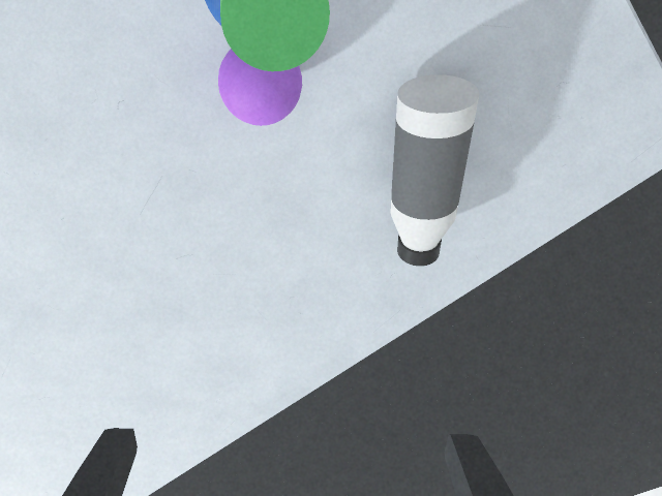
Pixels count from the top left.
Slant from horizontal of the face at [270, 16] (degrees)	0
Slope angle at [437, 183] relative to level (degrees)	6
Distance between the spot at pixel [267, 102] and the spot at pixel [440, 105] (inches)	3.6
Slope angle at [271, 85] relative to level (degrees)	24
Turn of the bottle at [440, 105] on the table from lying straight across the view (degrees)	87
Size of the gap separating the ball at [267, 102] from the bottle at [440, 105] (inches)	2.2
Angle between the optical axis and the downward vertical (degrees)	46
